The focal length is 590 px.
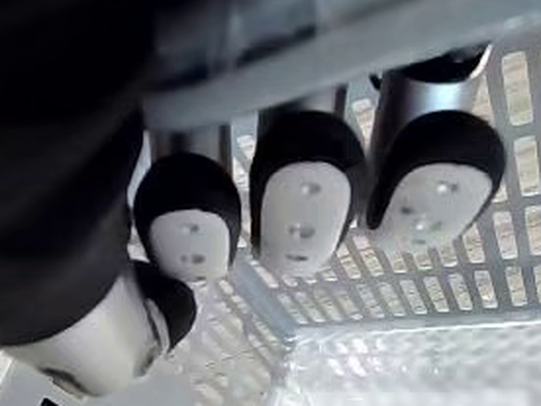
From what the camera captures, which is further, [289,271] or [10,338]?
[289,271]

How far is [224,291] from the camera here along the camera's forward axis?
34.6cm

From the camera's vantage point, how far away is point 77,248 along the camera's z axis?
7.0cm

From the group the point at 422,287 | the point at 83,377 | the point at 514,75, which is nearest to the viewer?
the point at 83,377

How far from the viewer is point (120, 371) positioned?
0.100 metres

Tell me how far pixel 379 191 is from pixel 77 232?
59 millimetres

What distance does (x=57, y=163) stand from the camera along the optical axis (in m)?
0.061

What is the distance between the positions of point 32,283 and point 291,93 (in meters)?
0.038

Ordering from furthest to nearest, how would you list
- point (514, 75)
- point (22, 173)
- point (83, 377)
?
point (514, 75) → point (83, 377) → point (22, 173)

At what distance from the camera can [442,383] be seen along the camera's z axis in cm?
34.6

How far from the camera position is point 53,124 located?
5.8 centimetres

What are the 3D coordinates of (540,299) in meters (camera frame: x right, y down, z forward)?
(0.145, 0.054, 0.340)

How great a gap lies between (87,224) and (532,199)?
0.261m

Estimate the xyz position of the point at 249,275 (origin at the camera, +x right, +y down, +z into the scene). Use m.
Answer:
(-0.013, 0.045, 0.364)

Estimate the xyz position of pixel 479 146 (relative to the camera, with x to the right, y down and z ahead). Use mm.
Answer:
(33, -9, 102)

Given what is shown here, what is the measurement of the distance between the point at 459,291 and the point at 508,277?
0.027m

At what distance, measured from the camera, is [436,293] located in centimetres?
35.5

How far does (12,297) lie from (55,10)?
3.6 centimetres

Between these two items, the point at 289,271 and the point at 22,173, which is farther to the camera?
the point at 289,271

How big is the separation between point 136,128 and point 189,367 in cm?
25.8

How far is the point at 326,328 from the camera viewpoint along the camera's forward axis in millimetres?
396

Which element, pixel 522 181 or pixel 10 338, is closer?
pixel 10 338

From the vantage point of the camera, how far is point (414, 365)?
35.9 centimetres
